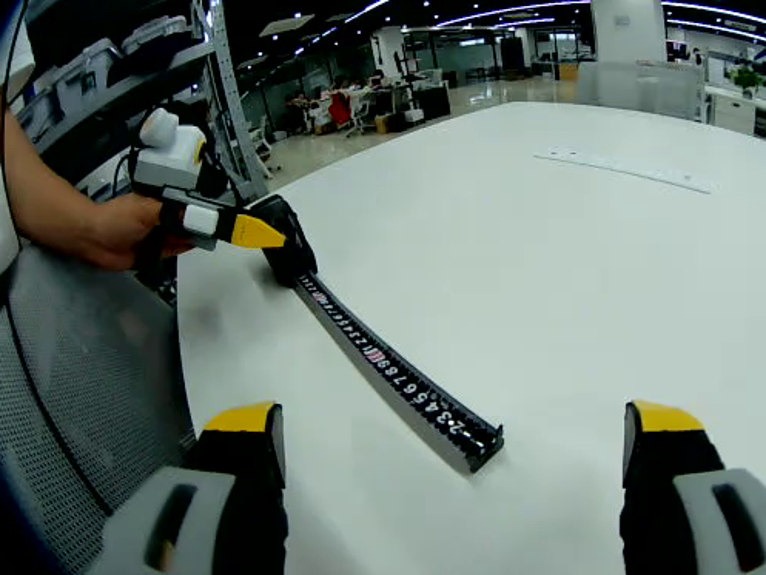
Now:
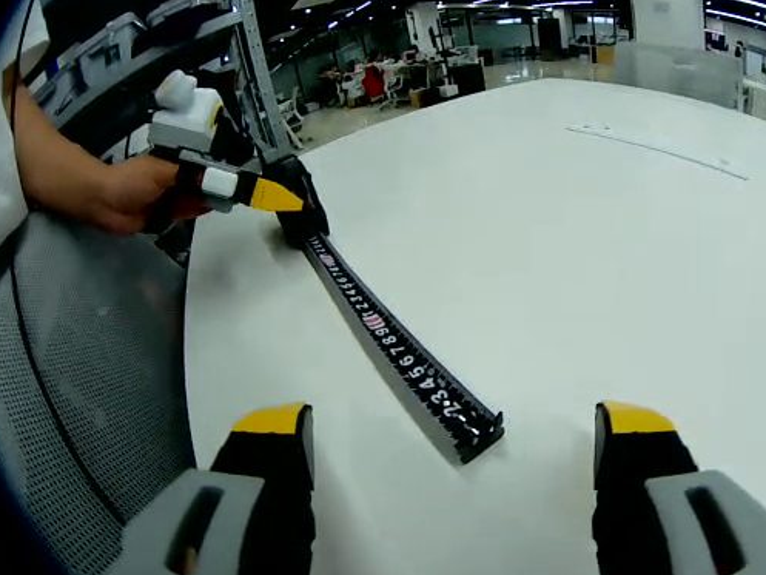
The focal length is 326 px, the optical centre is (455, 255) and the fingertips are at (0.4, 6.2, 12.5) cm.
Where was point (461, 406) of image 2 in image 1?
[465, 423]
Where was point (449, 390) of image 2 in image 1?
[452, 411]
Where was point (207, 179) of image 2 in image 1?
[188, 216]
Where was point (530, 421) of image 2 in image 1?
[530, 431]
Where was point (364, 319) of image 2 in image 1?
[365, 354]
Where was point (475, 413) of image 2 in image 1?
[478, 428]
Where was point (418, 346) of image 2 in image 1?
[419, 374]
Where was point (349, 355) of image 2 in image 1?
[352, 386]
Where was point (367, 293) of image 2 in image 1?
[364, 329]
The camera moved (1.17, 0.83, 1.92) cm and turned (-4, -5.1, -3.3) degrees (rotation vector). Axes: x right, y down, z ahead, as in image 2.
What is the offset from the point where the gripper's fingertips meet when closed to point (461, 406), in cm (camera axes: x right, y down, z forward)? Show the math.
Match in image 1: (465, 423)
Lens distortion: significant, but it mostly cancels in the depth
With the camera's turn undone = (465, 423) rotated by (4, 5.1, 3.3) degrees = (485, 397)
Shift in x = 485 − 461 = 24 px
Pixels from centre = 485 − 455 = 30 px
Depth = (focal length × move right − pixels from centre × move ahead) / shift = (326 × 1.17 − 30 × 1.92) / 24 = (381.42 − 57.6) / 24 = 323.82 / 24 = 13.5 cm
Right of the camera ≈ 0.3 cm
Down from the camera ≈ 6.8 cm
Offset = (right, down, depth) − fingertips = (0.3, 6.8, 13.5) − (0.4, 6.2, 12.5) = (-0.1, 0.6, 1.0) cm
Is that point where the fingertips would close? maybe
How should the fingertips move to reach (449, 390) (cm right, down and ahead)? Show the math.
Match in image 1: (452, 411)
Lens distortion: small
With the camera's turn undone = (452, 411) rotated by (4, 5.1, 3.3) degrees = (473, 385)
Shift in x = 473 − 449 = 24 px
Pixels from centre = 473 − 455 = 18 px
Depth = (focal length × move right − pixels from centre × move ahead) / shift = (326 × 1.17 − 18 × 1.92) / 24 = (381.42 − 34.56) / 24 = 346.86 / 24 = 14.5 cm
Right of the camera ≈ -0.3 cm
Down from the camera ≈ 6.4 cm
Offset = (right, down, depth) − fingertips = (-0.3, 6.4, 14.5) − (0.4, 6.2, 12.5) = (-0.7, 0.2, 2.0) cm
Is that point where the fingertips would close? no
